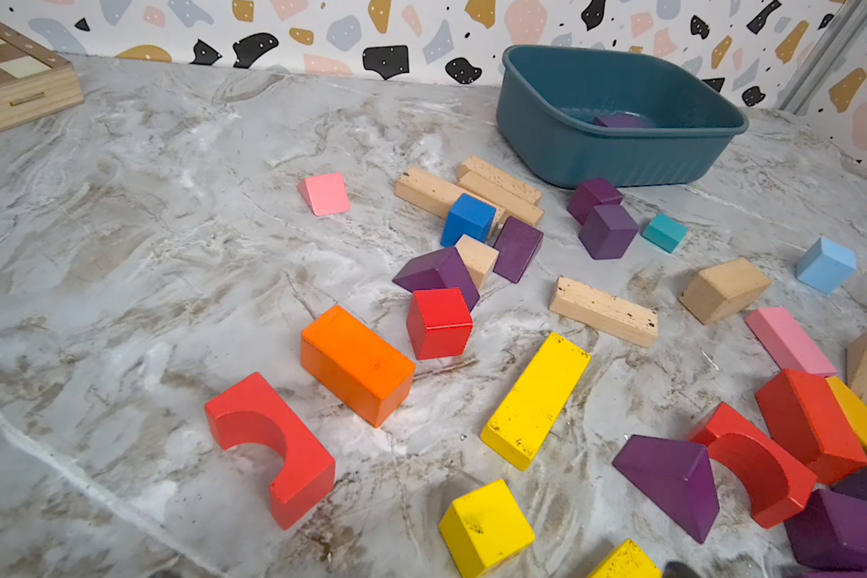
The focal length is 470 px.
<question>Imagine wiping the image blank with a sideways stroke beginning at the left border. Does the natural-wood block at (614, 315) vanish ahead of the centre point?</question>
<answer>no</answer>
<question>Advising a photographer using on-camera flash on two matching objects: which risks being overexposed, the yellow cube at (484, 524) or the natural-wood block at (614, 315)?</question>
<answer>the yellow cube</answer>
